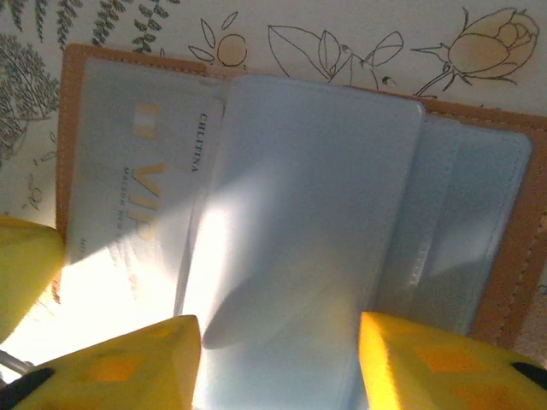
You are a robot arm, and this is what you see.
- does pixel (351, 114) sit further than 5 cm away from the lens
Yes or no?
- yes
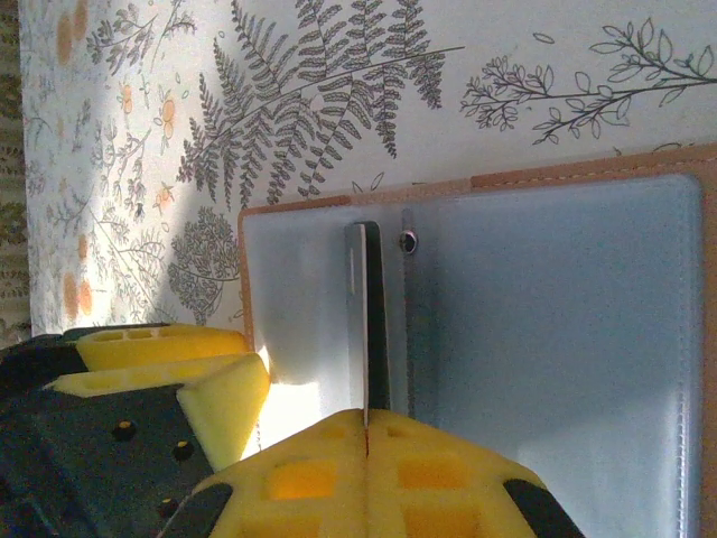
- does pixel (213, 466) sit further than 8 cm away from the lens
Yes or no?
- yes
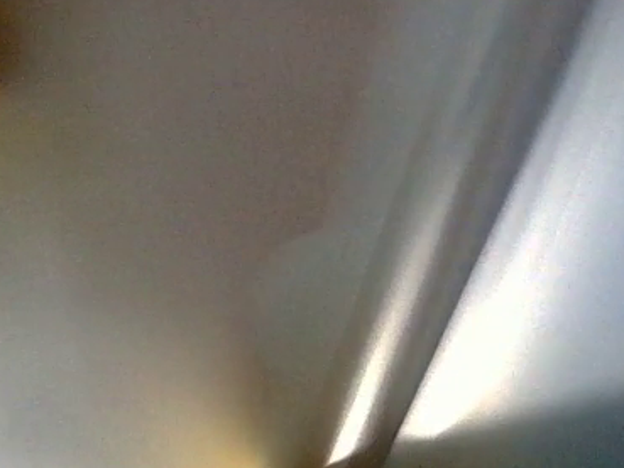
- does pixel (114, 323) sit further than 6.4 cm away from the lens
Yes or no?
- yes
